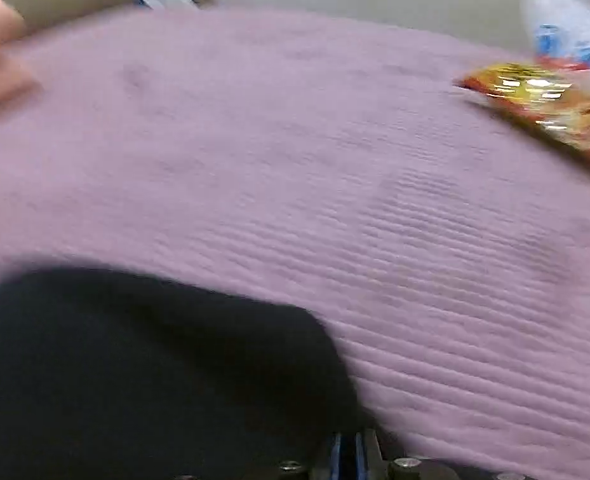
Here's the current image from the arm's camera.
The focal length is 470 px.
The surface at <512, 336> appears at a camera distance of 264 millimeters.
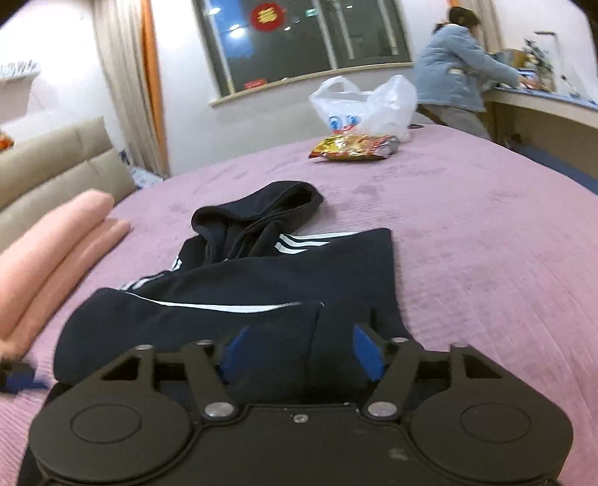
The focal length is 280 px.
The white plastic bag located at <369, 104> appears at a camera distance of 982 millimeters.
